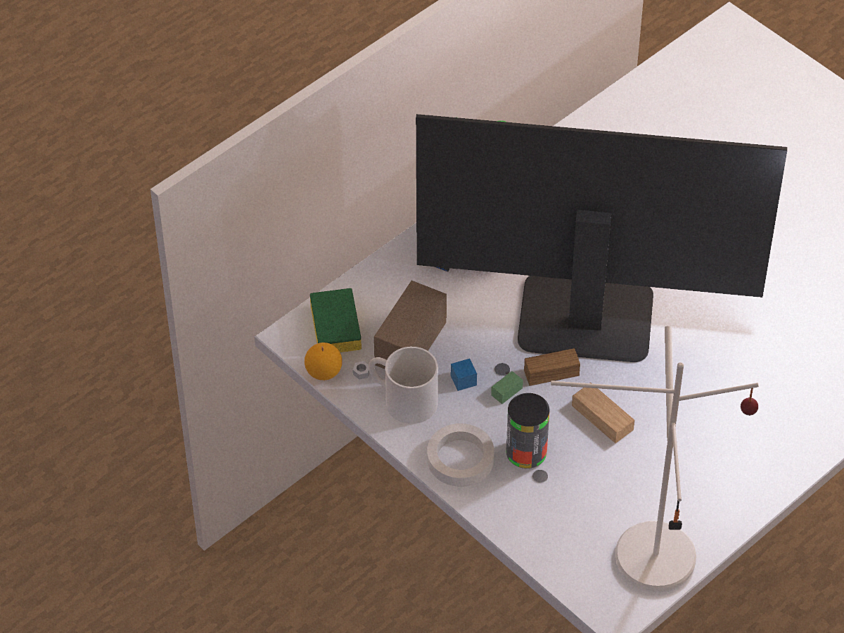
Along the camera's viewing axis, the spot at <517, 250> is 13.0 feet out.
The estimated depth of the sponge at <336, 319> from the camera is 13.3 feet.
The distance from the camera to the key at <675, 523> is 11.3 feet.
